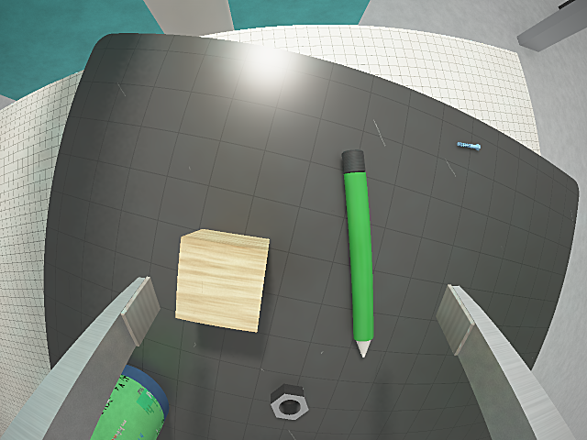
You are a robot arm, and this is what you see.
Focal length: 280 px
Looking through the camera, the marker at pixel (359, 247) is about 6.9 inches away.
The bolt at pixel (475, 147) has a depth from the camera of 7.4 inches.
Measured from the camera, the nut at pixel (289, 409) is 7.4 inches away.
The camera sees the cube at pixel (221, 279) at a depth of 5.5 inches.
